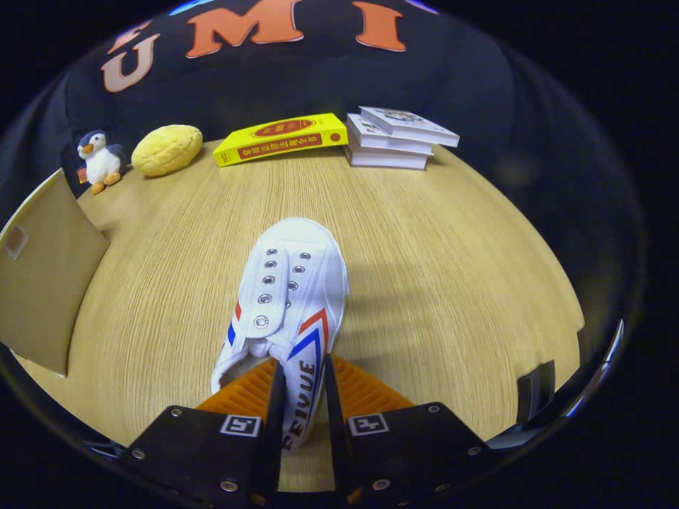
Could you tell me how far apart the spot at column 404, row 414 and the shoe at column 289, row 297 really are? Round it. Write numbers in words.
Answer: eleven centimetres
How far does the spot at column 167, row 165 sit from the spot at column 274, row 153? Round it. Write numbers in words.
Answer: twenty-four centimetres
Need depth of the counter at column 445, row 283 from the camera. Round it. Write numbers in words.
Answer: twenty-three centimetres
Where along the depth axis is the spot at column 318, row 221, counting from the camera? Round it. Write numbers in words.
Answer: twenty-eight centimetres
How far is the shoe at column 289, row 297 from where the picture was taken? Round it. Write numbers in words.
Answer: fifteen centimetres
